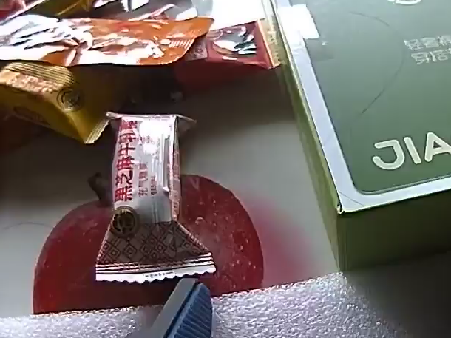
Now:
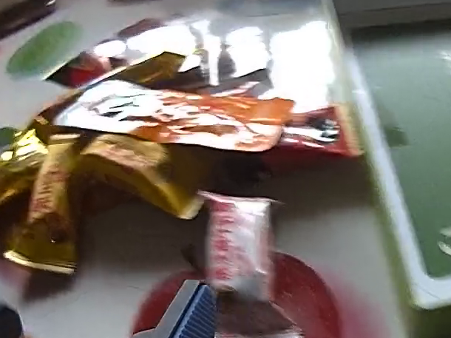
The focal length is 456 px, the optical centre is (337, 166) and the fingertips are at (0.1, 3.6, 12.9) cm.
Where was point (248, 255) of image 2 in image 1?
[153, 172]
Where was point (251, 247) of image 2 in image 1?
[156, 164]
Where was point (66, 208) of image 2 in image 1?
out of view
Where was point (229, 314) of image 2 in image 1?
[130, 238]
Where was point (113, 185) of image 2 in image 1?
[21, 117]
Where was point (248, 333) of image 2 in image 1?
[153, 260]
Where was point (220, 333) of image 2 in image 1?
[123, 265]
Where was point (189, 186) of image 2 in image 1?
[97, 110]
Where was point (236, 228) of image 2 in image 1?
[139, 144]
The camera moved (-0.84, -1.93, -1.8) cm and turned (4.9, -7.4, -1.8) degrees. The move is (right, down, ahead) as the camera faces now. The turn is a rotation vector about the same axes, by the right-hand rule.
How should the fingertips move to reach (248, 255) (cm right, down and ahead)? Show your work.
Match in image 1: (153, 172)
Lens distortion: noticeable, but triangulation still works here
Corrected for the turn = (153, 172) rotated by (-4.9, 7.4, 1.8) degrees = (217, 205)
Disparity in y = 205 - 255 = -50 px
Pixels from centre = 205 - 166 = 39 px
Depth = (focal length * move down - pixels from centre * move ahead) / disparity = (456 * (-1.93) - 39 * (-1.8)) / (-50) = (-880.08 - (-70.2)) / (-50) = -809.88 / (-50) = 16.2 cm
Right of the camera = (x - centre x) * depth / focal length = (248 - 337) * 16.2 / 456 = -3.2 cm
Down from the camera = (y - centre y) * depth / focal length = (255 - 166) * 16.2 / 456 = 3.2 cm
Offset = (right, down, depth) - fingertips = (-3.2, 3.2, 16.2) - (0.1, 3.6, 12.9) = (-3.3, -0.4, 3.3) cm
Would the fingertips close on that exact spot? no
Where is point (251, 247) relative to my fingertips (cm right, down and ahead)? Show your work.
Match in image 1: (156, 164)
Lens distortion: noticeable, but triangulation still works here
Corrected for the turn = (156, 164) rotated by (-4.9, 7.4, 1.8) degrees = (220, 198)
Disparity in y = 198 - 247 = -49 px
Pixels from centre = 198 - 166 = 32 px
Depth = (focal length * move down - pixels from centre * move ahead) / disparity = (456 * (-1.93) - 32 * (-1.8)) / (-49) = (-880.08 - (-57.6)) / (-49) = -822.48 / (-49) = 16.8 cm
Right of the camera = (x - centre x) * depth / focal length = (251 - 337) * 16.8 / 456 = -3.2 cm
Down from the camera = (y - centre y) * depth / focal length = (247 - 166) * 16.8 / 456 = 3.0 cm
Offset = (right, down, depth) - fingertips = (-3.2, 3.0, 16.8) - (0.1, 3.6, 12.9) = (-3.3, -0.6, 3.9) cm
Would the fingertips close on that exact spot? no
